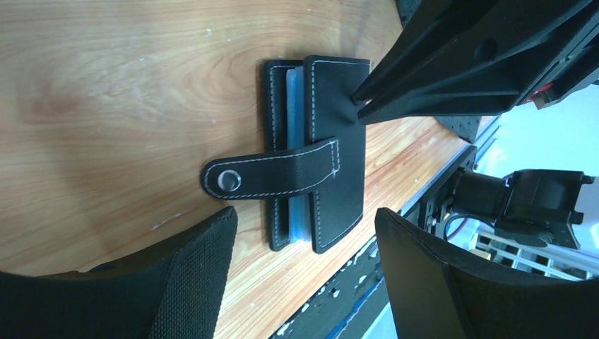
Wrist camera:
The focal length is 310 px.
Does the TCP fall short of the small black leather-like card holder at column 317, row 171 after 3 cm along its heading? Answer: No
